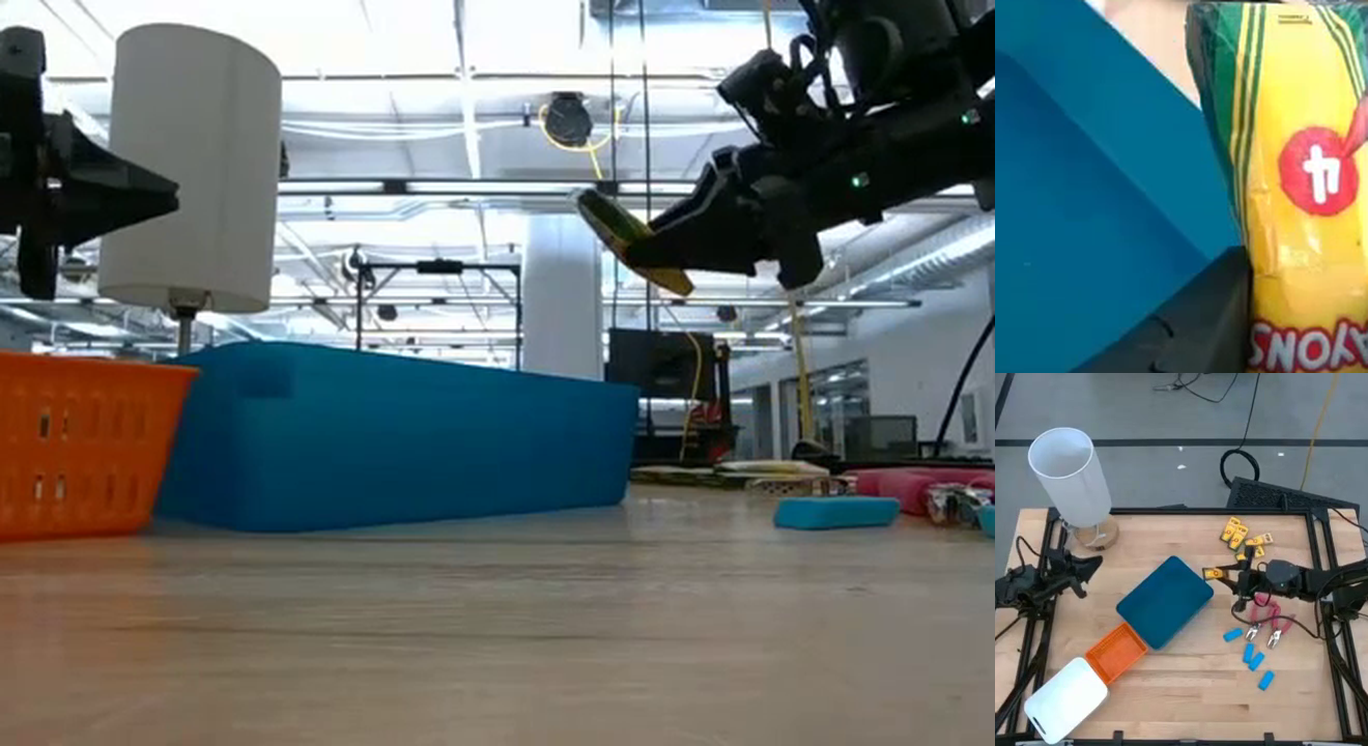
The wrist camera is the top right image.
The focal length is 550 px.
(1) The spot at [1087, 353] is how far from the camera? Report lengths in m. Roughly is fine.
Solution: 0.26 m.
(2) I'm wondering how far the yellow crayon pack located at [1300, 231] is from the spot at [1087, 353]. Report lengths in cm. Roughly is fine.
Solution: 19 cm.
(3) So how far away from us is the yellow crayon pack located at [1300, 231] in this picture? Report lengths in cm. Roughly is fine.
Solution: 9 cm.
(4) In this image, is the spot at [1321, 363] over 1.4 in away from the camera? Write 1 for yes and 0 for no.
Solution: 1
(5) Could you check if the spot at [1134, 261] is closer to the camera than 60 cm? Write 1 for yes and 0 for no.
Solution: 1
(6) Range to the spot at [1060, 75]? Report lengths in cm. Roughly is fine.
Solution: 36 cm.
